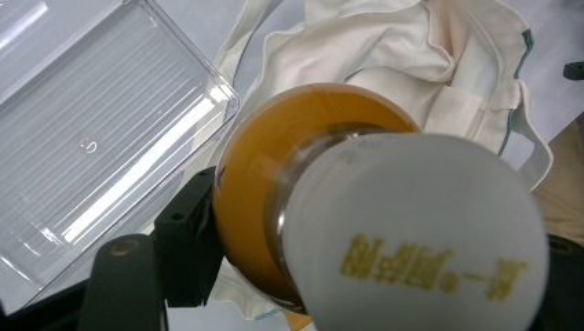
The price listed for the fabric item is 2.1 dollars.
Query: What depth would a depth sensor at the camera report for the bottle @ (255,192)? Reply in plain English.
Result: Close to 8.4 centimetres.
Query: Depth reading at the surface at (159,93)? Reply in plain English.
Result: Roughly 28.1 centimetres.
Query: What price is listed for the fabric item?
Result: The listed price is 2.1 dollars.
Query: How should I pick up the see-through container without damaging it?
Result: Lift it by opposite sides with gentle, even pressure, since thin plastic can crack if squeezed or dropped.
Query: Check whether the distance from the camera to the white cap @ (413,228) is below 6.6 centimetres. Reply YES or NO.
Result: YES
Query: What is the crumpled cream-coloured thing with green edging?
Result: It looks like a cloth bag made of cream fabric.
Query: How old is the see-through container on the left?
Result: I can't tell its age from a photo.
